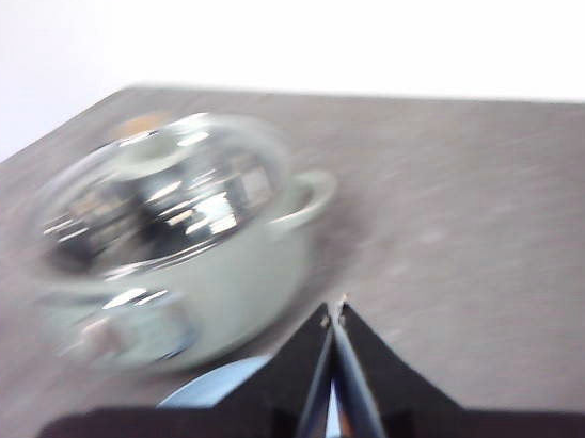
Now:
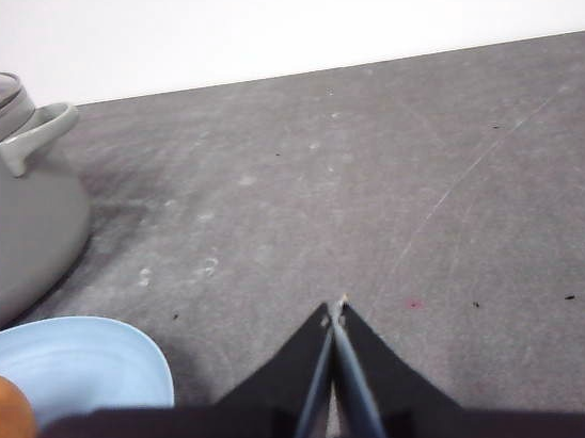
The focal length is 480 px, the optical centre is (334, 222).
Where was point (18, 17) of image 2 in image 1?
[251, 10]
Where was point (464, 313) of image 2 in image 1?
out of view
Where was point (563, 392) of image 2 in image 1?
out of view
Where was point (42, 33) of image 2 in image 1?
[268, 27]
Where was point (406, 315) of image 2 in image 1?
out of view
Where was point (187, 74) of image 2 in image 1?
[385, 81]
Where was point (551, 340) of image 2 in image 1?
out of view
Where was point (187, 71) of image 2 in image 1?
[386, 79]
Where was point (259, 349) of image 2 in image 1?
hidden
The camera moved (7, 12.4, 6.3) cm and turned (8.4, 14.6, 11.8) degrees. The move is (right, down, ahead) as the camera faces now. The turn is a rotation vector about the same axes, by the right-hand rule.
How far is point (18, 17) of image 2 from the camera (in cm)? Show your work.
Same point in image 1: (251, 10)
Lens distortion: small
Corrected for the turn = (251, 10) rotated by (-8.4, -14.6, -11.8) degrees = (87, 109)
Parallax in y = 109 - 17 = 92 px
Pixels from centre = 109 - 222 = -113 px
Depth = (focal length * move down - pixels from centre * move ahead) / parallax = (480 * 12.4 - (-113) * 6.3) / 92 = (5952 - (-711.9)) / 92 = 6663.9 / 92 = 72.4 cm
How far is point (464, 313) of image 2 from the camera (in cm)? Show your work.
Same point in image 1: out of view, so can't triangulate
Depth by eye ≈ 28.2 cm
